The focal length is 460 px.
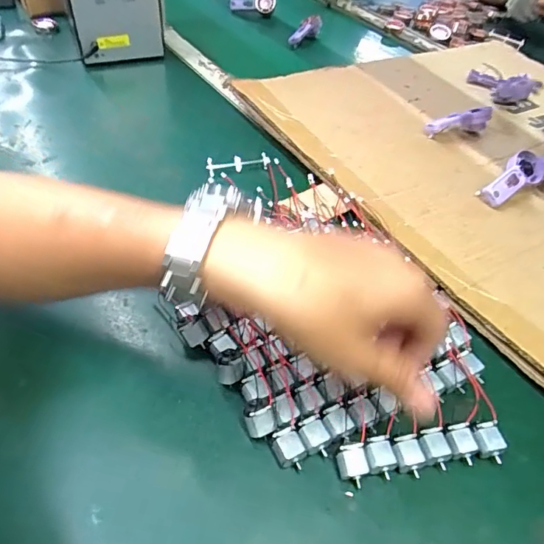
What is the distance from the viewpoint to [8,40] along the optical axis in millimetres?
754

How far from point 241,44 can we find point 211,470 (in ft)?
2.918

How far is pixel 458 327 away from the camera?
38.7 cm

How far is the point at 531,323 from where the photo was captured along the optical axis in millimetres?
391

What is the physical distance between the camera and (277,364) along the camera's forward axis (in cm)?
34.7

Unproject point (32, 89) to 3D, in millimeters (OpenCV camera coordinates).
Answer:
(-382, -290, 740)

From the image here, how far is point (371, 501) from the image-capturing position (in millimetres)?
300

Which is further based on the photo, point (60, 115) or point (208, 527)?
point (60, 115)

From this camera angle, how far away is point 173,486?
0.305 metres

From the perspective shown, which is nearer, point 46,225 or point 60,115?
point 46,225

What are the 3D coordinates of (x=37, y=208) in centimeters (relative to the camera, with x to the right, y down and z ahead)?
(-14.4, -3.9, 28.5)

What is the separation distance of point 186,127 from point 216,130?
0.057 m

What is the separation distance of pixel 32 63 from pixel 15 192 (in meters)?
0.552

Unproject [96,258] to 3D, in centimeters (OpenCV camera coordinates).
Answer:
(-10.5, -0.8, 27.9)

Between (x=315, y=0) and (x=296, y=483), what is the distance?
44.56 inches

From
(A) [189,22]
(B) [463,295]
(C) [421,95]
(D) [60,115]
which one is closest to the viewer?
(B) [463,295]

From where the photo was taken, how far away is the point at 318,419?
0.324m

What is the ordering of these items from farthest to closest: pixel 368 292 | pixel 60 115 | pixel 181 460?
pixel 60 115, pixel 181 460, pixel 368 292

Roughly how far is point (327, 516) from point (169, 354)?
16.5 centimetres

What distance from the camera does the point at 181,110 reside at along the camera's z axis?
0.725 m

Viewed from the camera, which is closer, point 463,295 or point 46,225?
point 46,225

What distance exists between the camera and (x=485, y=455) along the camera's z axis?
0.317 metres

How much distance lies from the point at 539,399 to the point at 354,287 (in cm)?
21.5
